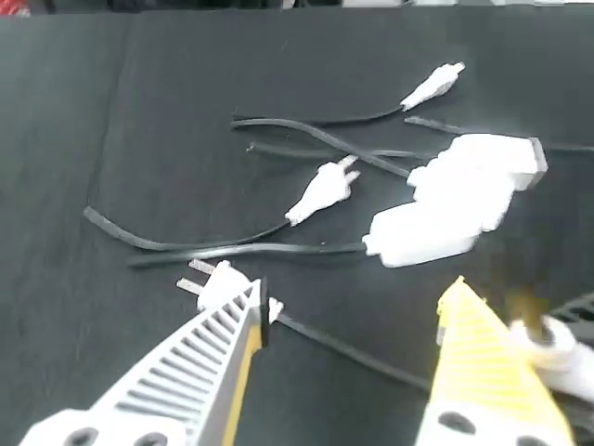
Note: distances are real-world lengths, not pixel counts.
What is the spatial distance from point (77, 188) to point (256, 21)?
221mm

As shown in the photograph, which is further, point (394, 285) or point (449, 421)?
point (394, 285)

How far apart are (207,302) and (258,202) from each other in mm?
74

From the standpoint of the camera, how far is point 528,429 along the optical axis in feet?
0.22

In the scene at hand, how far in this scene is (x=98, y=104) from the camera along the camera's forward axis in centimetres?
30.8

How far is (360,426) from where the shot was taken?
19.0cm

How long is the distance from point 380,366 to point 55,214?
0.664 feet

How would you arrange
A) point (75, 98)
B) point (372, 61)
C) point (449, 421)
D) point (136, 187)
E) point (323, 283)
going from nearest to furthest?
point (449, 421) → point (323, 283) → point (136, 187) → point (75, 98) → point (372, 61)

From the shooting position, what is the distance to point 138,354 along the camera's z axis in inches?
8.08

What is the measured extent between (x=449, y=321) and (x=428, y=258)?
13.7 centimetres

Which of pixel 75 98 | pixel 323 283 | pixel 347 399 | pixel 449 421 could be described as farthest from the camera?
pixel 75 98

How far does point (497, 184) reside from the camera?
25.6 centimetres

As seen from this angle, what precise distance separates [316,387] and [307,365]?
11mm

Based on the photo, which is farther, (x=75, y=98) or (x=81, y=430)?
(x=75, y=98)

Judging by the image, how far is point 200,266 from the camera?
0.766ft

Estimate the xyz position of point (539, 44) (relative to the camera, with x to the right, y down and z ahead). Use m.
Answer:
(0.226, -0.157, 0.380)

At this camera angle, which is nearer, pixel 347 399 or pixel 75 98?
pixel 347 399

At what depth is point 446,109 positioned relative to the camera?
320 mm

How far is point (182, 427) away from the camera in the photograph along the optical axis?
0.07 meters

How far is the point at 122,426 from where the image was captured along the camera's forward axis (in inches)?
2.86

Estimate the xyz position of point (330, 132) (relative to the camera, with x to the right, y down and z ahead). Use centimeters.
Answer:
(3.1, -6.2, 30.0)

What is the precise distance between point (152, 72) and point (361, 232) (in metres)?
0.21

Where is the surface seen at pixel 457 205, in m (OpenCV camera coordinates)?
(0.098, -0.008, 0.245)
